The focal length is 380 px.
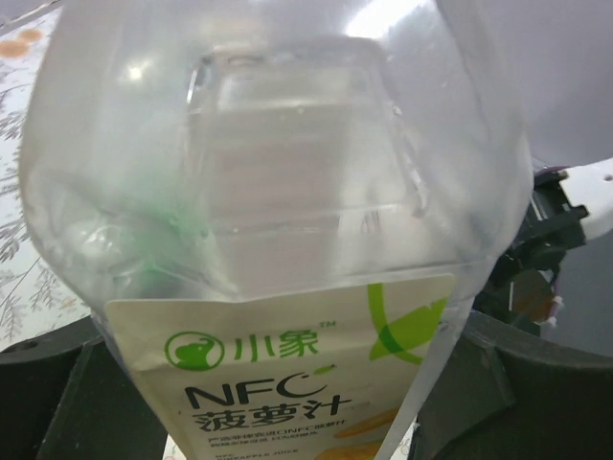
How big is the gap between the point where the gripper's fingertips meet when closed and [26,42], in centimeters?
62.0

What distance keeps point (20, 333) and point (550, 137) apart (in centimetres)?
78.5

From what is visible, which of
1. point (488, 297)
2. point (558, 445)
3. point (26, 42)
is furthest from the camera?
point (26, 42)

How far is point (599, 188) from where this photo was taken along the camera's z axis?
35.9cm

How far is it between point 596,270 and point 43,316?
70.9cm

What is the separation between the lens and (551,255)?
394mm

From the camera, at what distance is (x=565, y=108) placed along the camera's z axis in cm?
59.0

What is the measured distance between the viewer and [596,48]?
51.9cm

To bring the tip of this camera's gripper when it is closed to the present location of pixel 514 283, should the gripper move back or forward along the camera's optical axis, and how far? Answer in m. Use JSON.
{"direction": "forward", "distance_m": 0.336}

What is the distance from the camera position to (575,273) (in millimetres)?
537

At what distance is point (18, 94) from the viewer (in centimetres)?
48.0

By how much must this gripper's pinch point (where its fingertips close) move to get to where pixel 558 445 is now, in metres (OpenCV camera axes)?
(0.022, -0.002, -0.121)

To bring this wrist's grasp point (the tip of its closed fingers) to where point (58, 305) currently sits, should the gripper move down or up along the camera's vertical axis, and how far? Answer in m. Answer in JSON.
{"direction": "down", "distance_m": 0.051}

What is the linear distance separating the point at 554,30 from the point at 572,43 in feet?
0.110

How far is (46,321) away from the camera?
13.63 inches

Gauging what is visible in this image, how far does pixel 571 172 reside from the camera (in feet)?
1.238

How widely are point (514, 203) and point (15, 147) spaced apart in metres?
0.575

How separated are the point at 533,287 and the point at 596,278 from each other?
5.30 inches

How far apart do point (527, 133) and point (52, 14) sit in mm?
798

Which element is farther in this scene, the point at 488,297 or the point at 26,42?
the point at 26,42

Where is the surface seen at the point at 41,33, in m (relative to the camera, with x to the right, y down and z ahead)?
(-0.381, -0.297, 0.550)

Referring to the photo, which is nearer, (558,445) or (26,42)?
(558,445)

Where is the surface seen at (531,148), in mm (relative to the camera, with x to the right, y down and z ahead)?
(411, -151, 659)

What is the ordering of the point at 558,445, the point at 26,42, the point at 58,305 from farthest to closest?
the point at 26,42 → the point at 58,305 → the point at 558,445

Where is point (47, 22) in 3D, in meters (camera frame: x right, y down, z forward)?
(-0.384, -0.321, 0.566)

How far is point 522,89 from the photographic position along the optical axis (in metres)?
0.591

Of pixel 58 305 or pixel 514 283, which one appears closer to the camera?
pixel 58 305
